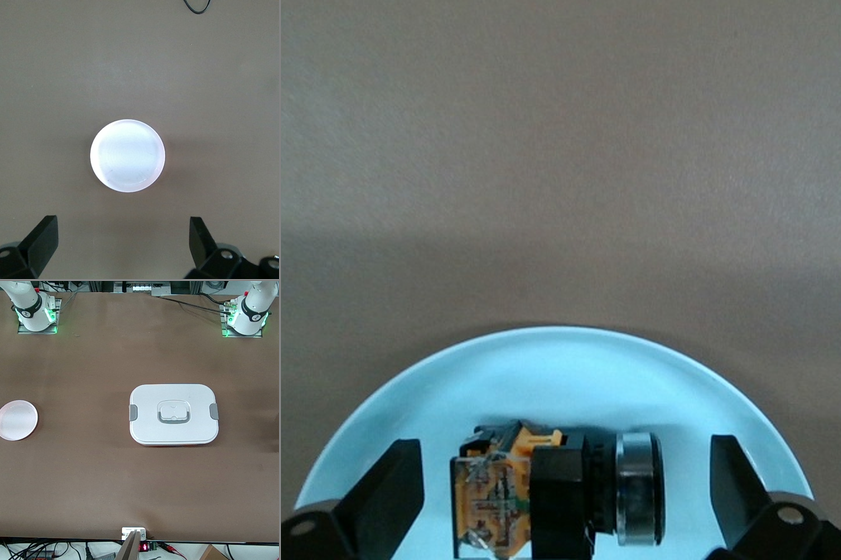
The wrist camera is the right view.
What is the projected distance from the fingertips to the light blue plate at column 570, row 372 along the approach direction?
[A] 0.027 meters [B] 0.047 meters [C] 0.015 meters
[C] 0.015 meters
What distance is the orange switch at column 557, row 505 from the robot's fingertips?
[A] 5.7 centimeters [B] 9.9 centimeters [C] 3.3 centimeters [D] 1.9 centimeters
[D] 1.9 centimeters
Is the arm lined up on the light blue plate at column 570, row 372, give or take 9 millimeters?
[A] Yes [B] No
[B] No
